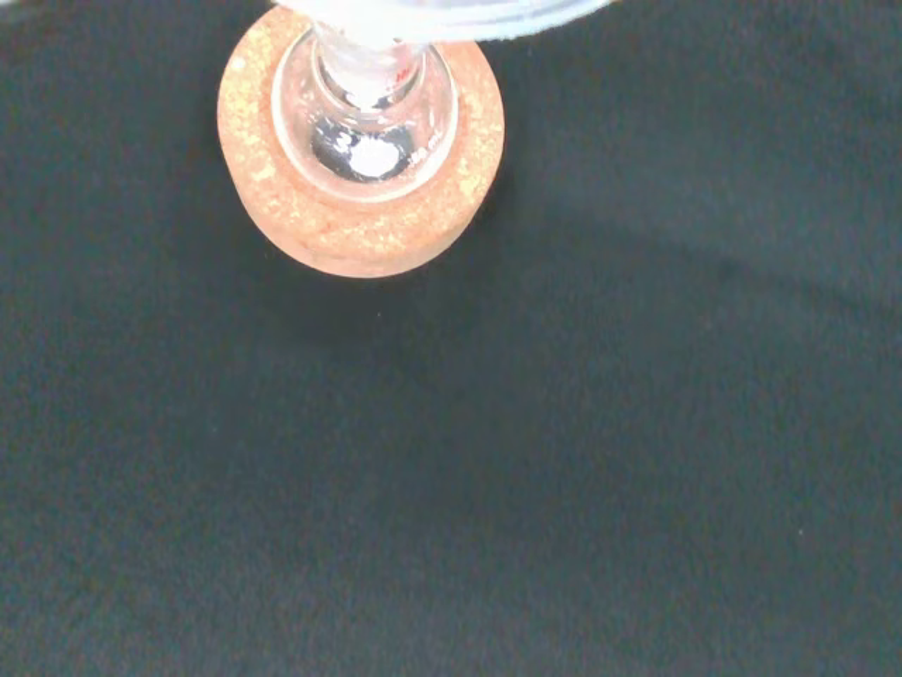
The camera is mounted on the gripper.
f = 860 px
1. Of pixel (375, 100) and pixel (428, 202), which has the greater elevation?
pixel (375, 100)
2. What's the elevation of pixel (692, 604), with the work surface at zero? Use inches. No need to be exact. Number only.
0
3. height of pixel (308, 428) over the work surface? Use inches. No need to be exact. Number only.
0
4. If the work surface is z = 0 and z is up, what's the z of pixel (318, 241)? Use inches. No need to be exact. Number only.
1
